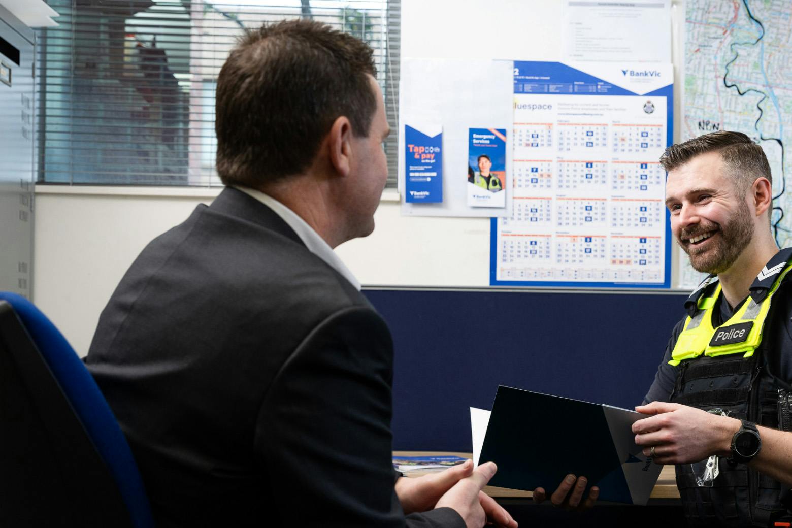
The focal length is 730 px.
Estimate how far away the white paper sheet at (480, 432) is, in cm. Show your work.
Edge pixels: (477, 408), (477, 465)
True size ~ 11.2 cm
Size in the image = 465 - 408 = 57 px
Depth = focal length * true size / size in the image = 730 * 11.2 / 57 = 143.4 cm
